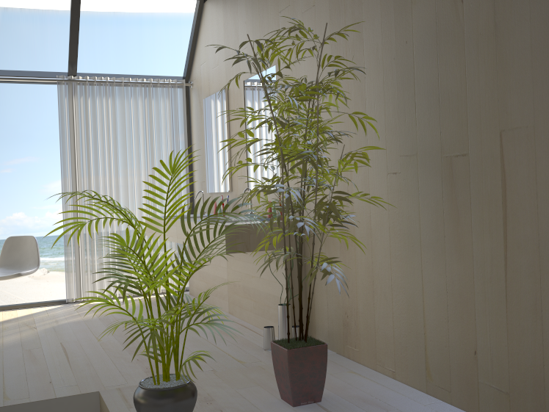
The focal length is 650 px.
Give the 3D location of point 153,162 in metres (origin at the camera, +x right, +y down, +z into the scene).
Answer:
(-1.16, -0.42, 6.30)

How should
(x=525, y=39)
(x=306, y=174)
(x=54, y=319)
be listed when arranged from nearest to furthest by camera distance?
(x=525, y=39)
(x=306, y=174)
(x=54, y=319)

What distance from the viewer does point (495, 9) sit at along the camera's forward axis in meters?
2.47

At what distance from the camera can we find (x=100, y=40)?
15992mm

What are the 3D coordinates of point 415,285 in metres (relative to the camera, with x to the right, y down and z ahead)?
(0.67, 0.37, 3.06)

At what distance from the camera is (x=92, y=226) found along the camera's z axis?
6.09m

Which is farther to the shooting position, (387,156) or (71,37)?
(71,37)

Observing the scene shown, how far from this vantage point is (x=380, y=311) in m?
3.36

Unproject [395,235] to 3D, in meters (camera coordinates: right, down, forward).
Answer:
(0.60, 0.15, 3.20)

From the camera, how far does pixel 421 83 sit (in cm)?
293

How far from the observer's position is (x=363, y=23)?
3.38m

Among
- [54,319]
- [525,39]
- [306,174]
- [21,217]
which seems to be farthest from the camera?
[21,217]

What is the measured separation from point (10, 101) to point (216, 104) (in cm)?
1143

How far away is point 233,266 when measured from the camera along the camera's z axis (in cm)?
511

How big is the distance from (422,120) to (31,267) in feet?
12.9

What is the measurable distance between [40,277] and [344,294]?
13444mm

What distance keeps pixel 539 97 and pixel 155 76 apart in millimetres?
4764

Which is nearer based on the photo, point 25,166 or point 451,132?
point 451,132

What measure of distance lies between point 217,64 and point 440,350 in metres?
3.57

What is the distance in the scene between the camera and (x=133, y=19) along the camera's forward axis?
1612cm

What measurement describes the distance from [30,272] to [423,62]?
12.8ft

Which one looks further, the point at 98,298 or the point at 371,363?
the point at 371,363

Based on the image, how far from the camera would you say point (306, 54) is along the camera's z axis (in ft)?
13.2
